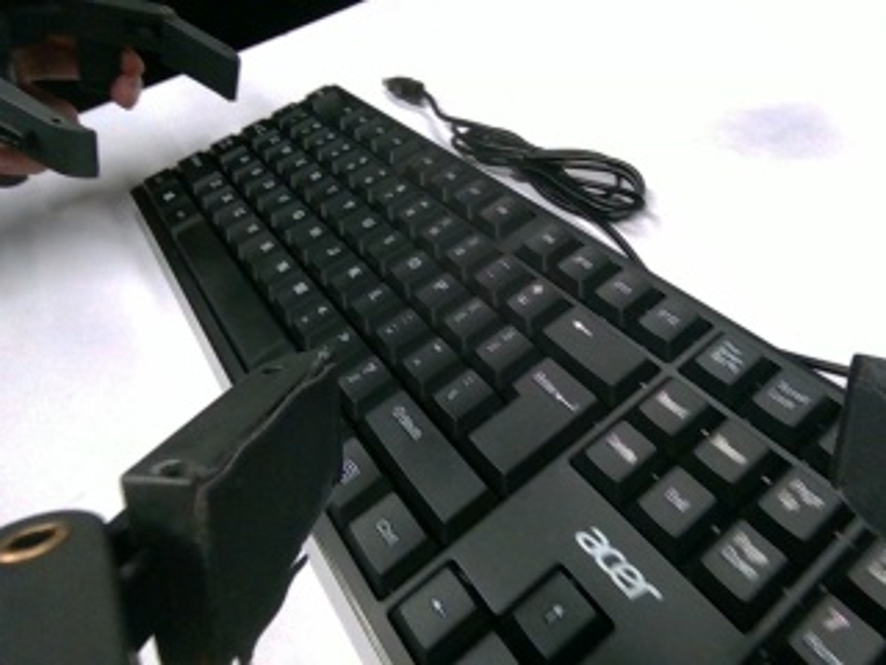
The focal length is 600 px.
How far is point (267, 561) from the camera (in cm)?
6.9
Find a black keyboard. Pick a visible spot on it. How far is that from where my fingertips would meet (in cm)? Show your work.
Where the fingertips would meet: at (573, 368), depth ≈ 11.2 cm
Black keyboard: at (588, 513), depth ≈ 14.7 cm
Ahead = object depth - fingertip depth = 14.7 - 11.2 = 3.5 cm
Right of the fingertips ≈ 0.6 cm
Down from the fingertips ≈ 3.8 cm
Distance = √(ahead² + right² + down²) = √(3.5² + 0.6² + 3.8²) = 5.2 cm
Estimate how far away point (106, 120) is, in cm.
42.8
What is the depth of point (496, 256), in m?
0.217
